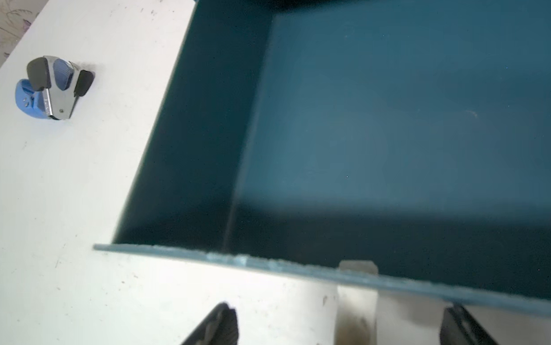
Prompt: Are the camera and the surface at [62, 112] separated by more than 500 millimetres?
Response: Nope.

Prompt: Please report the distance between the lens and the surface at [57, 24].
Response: Roughly 44.4 centimetres.

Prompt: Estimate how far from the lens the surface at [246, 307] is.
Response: Roughly 15.7 centimetres.

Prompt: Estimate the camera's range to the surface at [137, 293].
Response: Roughly 20.0 centimetres.

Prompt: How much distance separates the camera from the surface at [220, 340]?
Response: Roughly 9.2 centimetres.

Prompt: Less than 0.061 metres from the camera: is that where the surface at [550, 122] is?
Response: Nope.

